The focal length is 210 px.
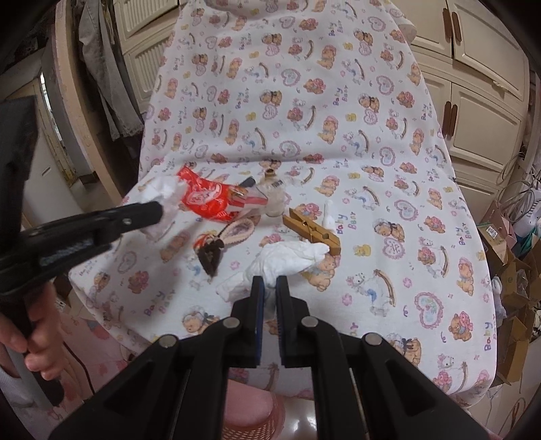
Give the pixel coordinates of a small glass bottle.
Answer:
(272, 200)

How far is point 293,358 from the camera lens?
6.6 centimetres

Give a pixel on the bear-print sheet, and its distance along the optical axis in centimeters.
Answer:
[406,203], 22.3 centimeters

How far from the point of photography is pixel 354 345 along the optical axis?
6.9cm

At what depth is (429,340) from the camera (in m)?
0.113

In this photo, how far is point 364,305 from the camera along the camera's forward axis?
0.491ft

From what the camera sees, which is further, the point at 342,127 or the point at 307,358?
the point at 342,127

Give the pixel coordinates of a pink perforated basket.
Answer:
[250, 420]

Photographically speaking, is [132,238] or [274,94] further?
[274,94]

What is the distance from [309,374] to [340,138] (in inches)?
12.13

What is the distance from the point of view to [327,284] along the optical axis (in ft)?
0.557

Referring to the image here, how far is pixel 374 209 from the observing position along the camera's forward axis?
0.226 m

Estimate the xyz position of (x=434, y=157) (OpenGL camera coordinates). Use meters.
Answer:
(0.300, 0.129, -0.268)

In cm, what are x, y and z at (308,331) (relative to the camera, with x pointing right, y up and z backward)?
(1.6, -4.1, -7.5)

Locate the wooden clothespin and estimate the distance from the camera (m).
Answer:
(313,232), 0.197 m

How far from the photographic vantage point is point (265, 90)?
0.284 m

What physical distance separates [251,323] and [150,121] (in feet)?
1.461

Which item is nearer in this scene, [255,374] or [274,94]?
[255,374]

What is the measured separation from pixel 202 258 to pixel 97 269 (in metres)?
0.180

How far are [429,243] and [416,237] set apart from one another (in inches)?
0.69

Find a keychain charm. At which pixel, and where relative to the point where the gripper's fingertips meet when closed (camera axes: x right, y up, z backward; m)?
[216,247], offset (-0.052, 0.018, -0.067)

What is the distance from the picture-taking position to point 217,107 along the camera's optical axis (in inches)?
13.13
